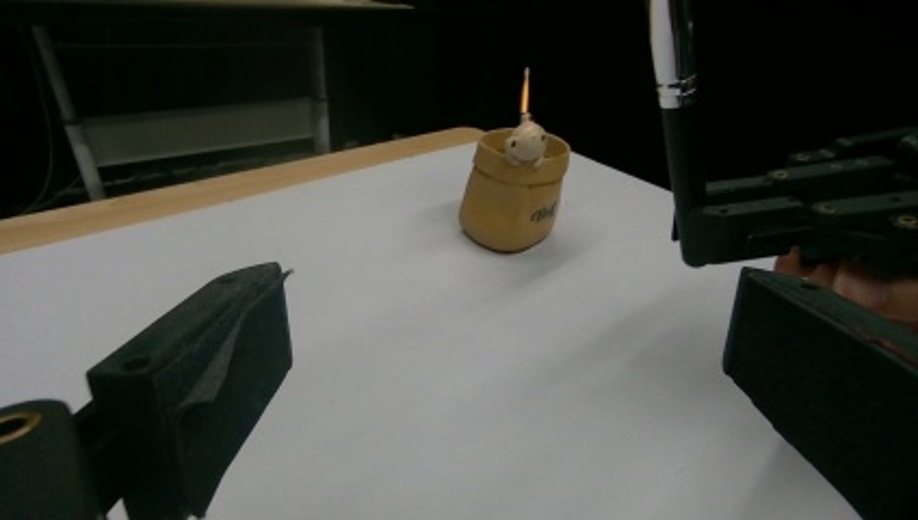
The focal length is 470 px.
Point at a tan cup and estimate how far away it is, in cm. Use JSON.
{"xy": [512, 200], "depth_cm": 34.7}
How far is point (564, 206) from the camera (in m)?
0.46
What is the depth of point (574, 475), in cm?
21.7
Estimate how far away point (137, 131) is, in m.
1.42
